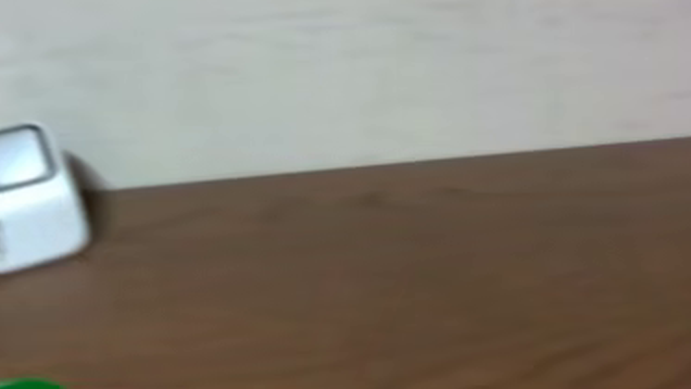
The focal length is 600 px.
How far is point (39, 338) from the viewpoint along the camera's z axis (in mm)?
382

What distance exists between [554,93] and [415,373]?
1.244ft

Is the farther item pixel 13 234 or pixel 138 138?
pixel 138 138

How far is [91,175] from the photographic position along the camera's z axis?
23.33 inches

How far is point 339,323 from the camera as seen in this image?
15.30 inches

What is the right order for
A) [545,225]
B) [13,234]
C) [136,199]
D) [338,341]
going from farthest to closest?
[136,199] > [545,225] > [13,234] > [338,341]

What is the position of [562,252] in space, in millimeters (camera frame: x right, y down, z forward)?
(159, 44, 457)

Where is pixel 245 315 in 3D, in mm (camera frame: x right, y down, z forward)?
(-68, 82, 398)

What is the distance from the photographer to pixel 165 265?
1.505 ft

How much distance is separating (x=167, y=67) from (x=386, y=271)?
0.287 m

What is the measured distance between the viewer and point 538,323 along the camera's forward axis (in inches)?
15.12

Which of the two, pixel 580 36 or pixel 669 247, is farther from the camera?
pixel 580 36

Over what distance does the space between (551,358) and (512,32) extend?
343 mm

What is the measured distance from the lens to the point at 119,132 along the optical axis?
1.896ft

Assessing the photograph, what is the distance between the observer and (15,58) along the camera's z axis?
536 millimetres

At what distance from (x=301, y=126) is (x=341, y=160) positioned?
0.056 m

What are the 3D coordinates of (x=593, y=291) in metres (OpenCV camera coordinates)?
(0.164, 0.066, 0.412)

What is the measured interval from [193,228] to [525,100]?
1.142ft

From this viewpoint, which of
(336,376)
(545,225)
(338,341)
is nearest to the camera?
(336,376)

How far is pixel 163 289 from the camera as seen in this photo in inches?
16.89

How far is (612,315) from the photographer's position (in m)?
0.388

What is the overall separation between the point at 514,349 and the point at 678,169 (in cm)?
32.4

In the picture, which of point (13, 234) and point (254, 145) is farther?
point (254, 145)
